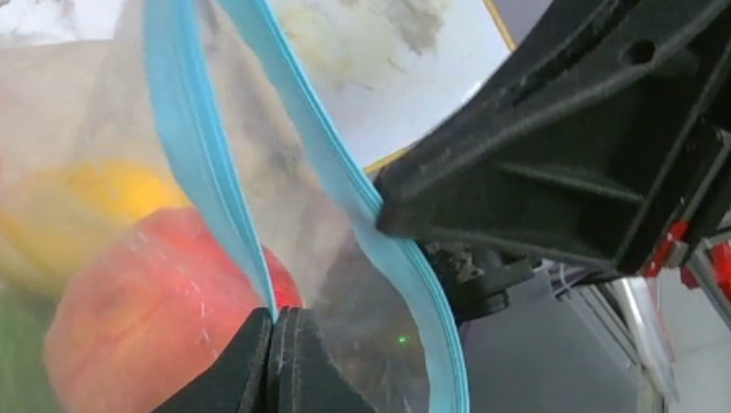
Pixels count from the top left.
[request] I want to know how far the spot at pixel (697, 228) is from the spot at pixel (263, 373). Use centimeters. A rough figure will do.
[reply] I'd say 16 cm.
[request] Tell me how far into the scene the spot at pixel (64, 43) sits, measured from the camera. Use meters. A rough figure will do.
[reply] Its depth is about 0.47 m.
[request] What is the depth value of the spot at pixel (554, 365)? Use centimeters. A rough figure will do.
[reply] Around 83 cm.
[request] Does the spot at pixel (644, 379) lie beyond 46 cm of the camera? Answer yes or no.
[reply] Yes
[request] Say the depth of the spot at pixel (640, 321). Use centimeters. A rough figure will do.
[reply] 104 cm.
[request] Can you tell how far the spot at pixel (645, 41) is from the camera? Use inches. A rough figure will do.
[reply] Maybe 8 in.
